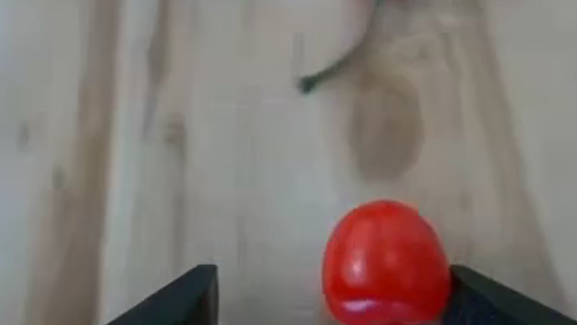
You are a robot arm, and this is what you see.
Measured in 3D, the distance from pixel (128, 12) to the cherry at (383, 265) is 9.6cm.
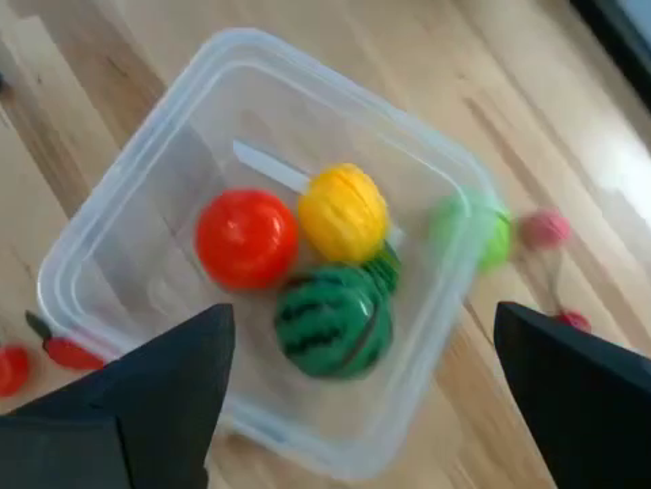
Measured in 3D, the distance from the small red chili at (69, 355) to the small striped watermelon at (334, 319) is 13.9cm.
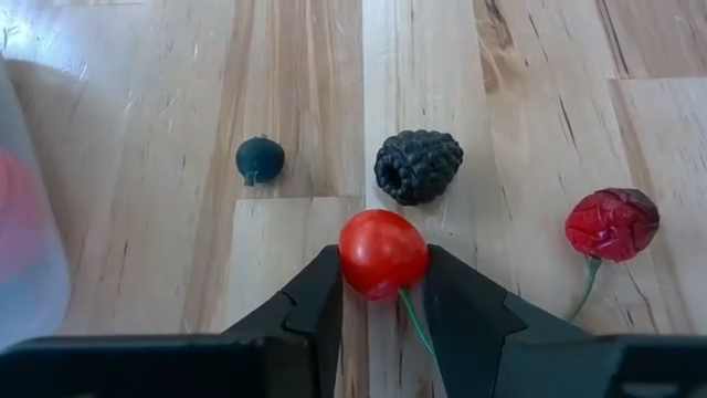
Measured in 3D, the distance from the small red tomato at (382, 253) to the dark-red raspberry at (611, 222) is 6.2cm.
